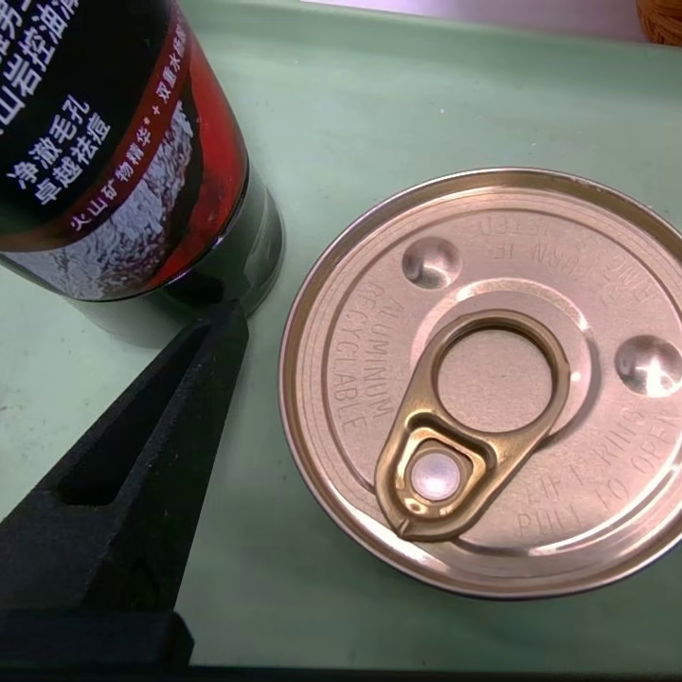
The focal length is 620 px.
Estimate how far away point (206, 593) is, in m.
0.110
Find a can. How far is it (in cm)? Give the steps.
Location: (516, 370)
Edge pixels: (514, 169), (514, 598)
Size in pixels = 598 - 169 = 429 px
Physical size: about 5.9 cm
Distance = focal length * physical size / size in pixels = 620 * 5.9 / 429 = 8.5 cm
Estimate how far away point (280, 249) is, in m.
0.136
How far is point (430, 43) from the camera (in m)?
0.155
